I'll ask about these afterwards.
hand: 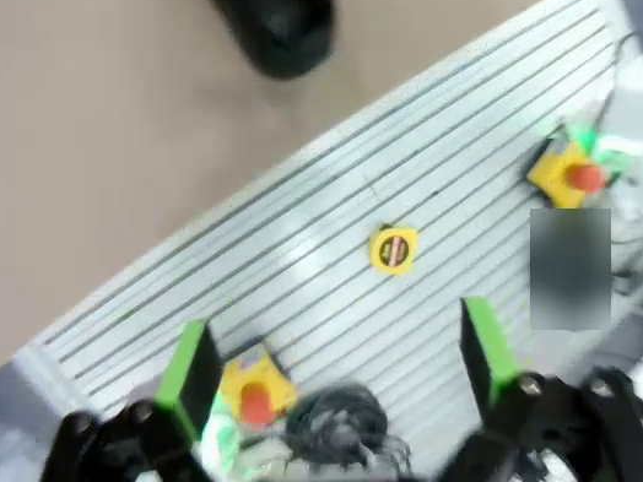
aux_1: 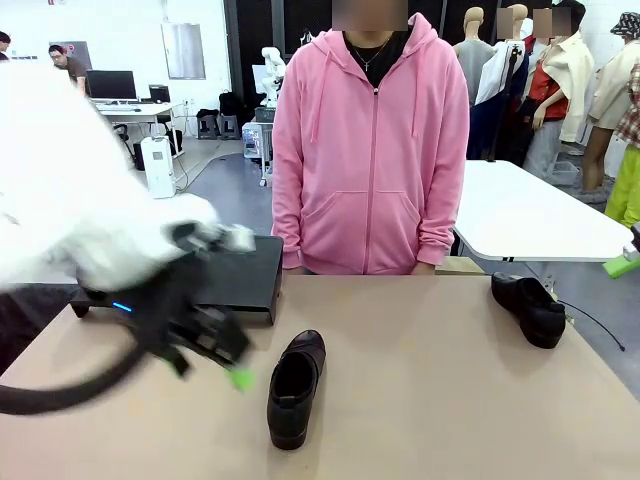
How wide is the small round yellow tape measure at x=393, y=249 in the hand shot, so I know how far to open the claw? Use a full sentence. The small round yellow tape measure at x=393, y=249 in the hand shot is approximately 6.0 cm in width.
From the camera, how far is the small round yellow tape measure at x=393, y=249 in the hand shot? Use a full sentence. The camera is separated from the small round yellow tape measure at x=393, y=249 in the hand shot by 53.8 cm.
